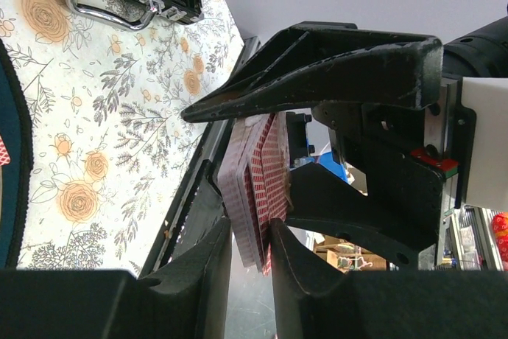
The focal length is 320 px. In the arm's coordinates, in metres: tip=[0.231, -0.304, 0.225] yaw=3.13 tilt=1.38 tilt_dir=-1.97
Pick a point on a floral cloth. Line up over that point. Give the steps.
Floral cloth: at (113, 80)
Going straight down, the gripper lands at: (251, 220)
Error right in the image ≈ 0.074 m (measured parallel to the ground, though from here the point appears left of the landing spot)
Error up in the image ≈ 0.177 m
Image right, in the arm's axes = (cos(yaw), sin(yaw)) = (cos(3.13), sin(3.13)) = (-1.000, 0.012)
Image up, in the arm's axes = (-sin(yaw), cos(yaw)) = (-0.012, -1.000)
Move = error right * image right + error up * image up = 0.074 * (-1.000, 0.012) + 0.177 * (-0.012, -1.000) = (-0.076, -0.176) m
New position = tip + move = (0.231, -0.304) + (-0.076, -0.176) = (0.155, -0.480) m
Distance to move = sqrt((-0.076)^2 + (-0.176)^2) = 0.192 m
Already lined up (within 0.02 m)? 0.192 >= 0.02, so no
